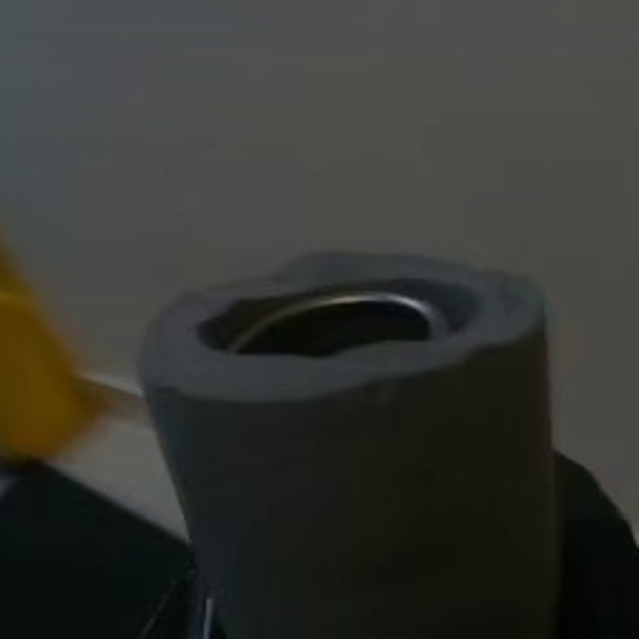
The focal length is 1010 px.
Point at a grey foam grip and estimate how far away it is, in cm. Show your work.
Location: (364, 486)
Opposite edges: (194, 546), (559, 521)
Size in the image = √((559 − 194)² + (546 − 521)²) = 366 px
Actual size ≈ 2.3 cm
Depth = focal length × actual size / size in the image = 1010 × 2.3 / 366 = 6.3 cm
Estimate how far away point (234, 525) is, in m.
0.061
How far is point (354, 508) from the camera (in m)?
0.060
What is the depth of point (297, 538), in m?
0.061
